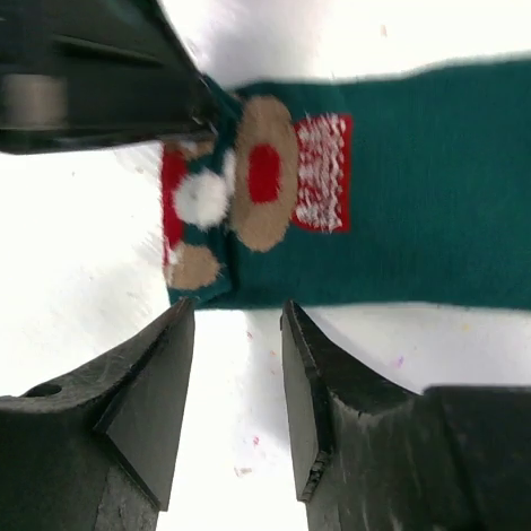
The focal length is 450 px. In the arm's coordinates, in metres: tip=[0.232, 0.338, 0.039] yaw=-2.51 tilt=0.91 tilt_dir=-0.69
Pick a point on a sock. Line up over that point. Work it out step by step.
Sock: pixel (447, 185)
Where the gripper would land: (259, 304)
Offset right in the image ~ 0.068 m
Offset up in the image ~ 0.043 m
Image right, in the arm's axes = (cos(yaw), sin(yaw)) = (cos(-2.51), sin(-2.51)) = (-0.807, -0.590)
Image up, in the arm's axes = (-sin(yaw), cos(yaw)) = (0.590, -0.807)
Move = offset right * image right + offset up * image up = 0.068 * (-0.807, -0.590) + 0.043 * (0.590, -0.807) = (-0.030, -0.075) m
Target = tip + move = (0.232, 0.338) + (-0.030, -0.075) = (0.202, 0.263) m
Length of the move = sqrt((-0.030)**2 + (-0.075)**2) = 0.081 m
Lined up already (within 0.02 m)? 0.081 >= 0.02, so no
